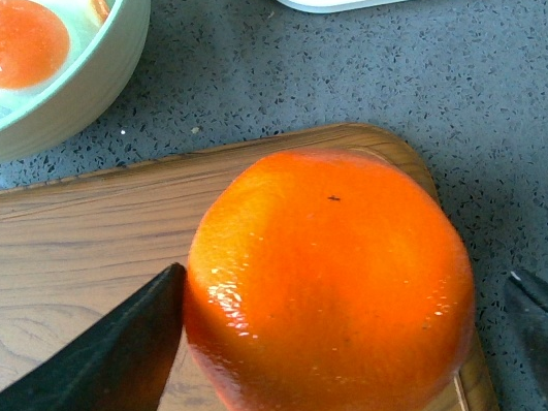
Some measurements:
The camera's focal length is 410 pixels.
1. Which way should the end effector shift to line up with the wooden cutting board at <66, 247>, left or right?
Left
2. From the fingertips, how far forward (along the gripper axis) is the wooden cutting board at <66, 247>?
Approximately 4.4 cm
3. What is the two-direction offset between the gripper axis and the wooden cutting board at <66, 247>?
9.8 cm left, 2.4 cm down
